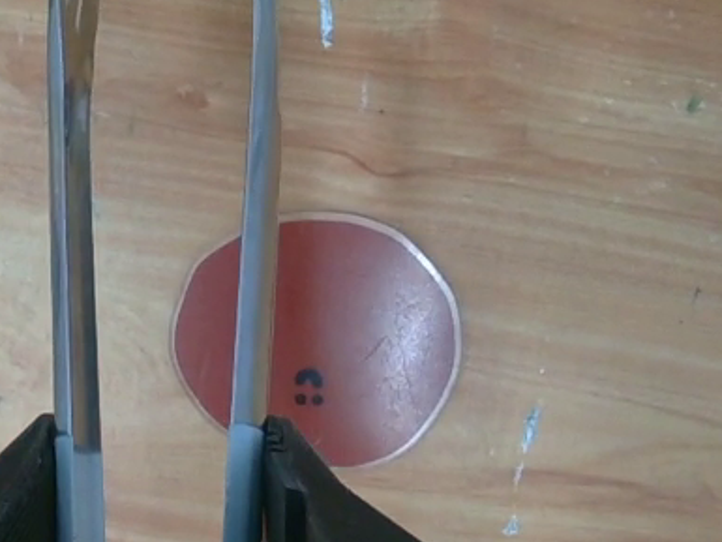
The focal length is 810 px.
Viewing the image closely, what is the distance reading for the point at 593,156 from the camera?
0.25 metres

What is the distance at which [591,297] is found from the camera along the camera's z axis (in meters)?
0.26

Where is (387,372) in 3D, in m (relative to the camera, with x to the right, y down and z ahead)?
(0.007, 0.032, 0.255)

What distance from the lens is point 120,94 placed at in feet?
0.79

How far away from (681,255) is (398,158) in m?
0.09

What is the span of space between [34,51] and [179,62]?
0.04 m

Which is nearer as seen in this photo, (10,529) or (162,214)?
(10,529)

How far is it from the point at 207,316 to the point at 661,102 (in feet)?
0.47

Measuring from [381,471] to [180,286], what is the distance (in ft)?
0.28

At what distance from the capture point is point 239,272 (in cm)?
24.7

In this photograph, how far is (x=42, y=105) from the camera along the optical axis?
9.47 inches

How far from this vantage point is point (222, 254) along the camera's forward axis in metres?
0.25

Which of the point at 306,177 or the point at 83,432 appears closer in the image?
the point at 83,432

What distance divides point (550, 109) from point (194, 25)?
10.7 centimetres

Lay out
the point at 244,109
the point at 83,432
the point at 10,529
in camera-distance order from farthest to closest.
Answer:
the point at 244,109, the point at 83,432, the point at 10,529

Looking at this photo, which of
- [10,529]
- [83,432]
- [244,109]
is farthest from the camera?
[244,109]

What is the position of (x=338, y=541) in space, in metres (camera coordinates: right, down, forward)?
(-0.003, 0.030, 0.088)

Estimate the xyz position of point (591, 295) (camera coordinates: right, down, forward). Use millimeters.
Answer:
(66, 8, 257)

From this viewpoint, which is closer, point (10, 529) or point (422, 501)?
point (10, 529)

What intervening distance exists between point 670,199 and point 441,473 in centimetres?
10.4

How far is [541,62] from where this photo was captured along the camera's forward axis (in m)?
0.25

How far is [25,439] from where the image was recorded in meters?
0.12

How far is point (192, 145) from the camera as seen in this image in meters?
0.24
